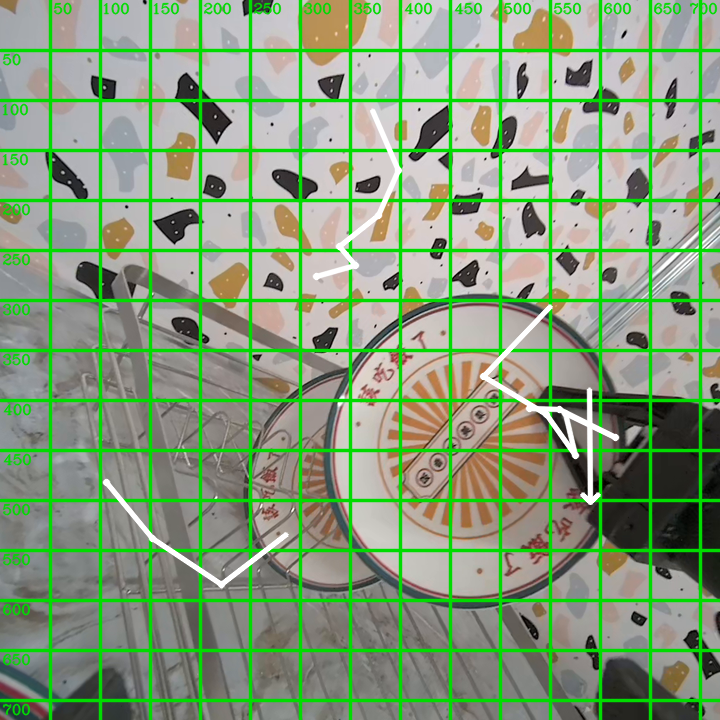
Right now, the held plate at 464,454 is 8.8 inches from the gripper tips.
